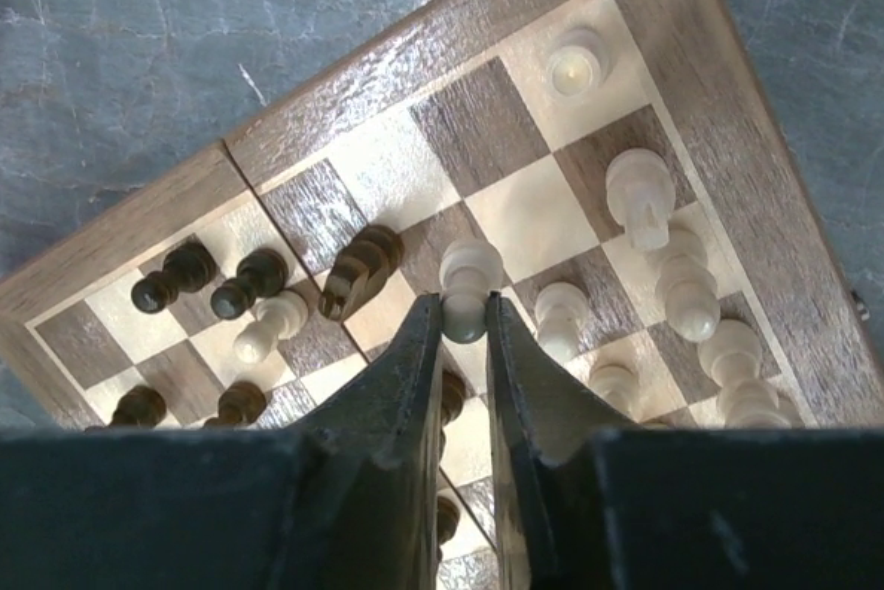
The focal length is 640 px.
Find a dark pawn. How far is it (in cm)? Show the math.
Location: (189, 268)
Endpoints: (134, 304), (209, 254)
Size in pixels = sqrt((209 - 134)^2 + (304 - 254)^2) = 90 px
True size: about 2.8 cm
Distance from the camera = focal length * true size / size in pixels = 640 * 2.8 / 90 = 19.9 cm
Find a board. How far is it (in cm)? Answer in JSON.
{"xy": [430, 143], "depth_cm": 18.6}
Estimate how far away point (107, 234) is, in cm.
21.9
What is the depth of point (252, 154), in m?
0.20
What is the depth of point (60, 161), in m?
0.24
